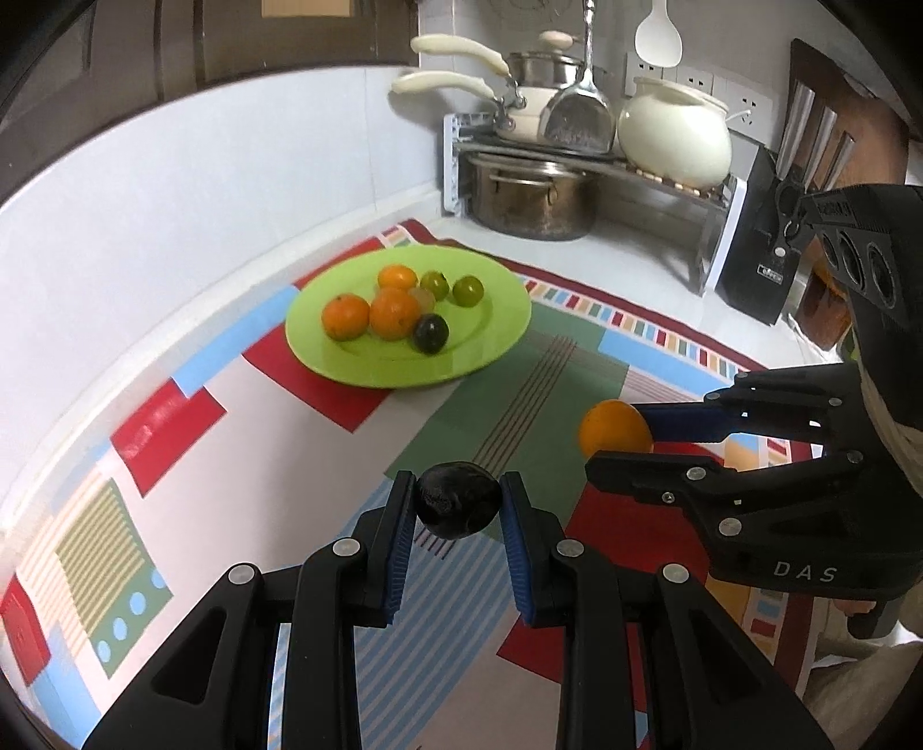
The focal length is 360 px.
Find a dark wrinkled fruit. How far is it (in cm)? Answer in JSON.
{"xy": [457, 501], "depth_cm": 10.6}
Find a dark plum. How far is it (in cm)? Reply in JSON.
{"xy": [430, 333], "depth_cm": 26.3}
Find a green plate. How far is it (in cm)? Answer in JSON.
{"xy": [496, 341], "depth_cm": 27.1}
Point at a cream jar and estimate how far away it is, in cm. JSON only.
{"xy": [675, 139], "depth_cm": 26.0}
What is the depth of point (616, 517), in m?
0.187
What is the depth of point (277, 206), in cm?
28.9
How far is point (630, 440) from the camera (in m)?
0.135
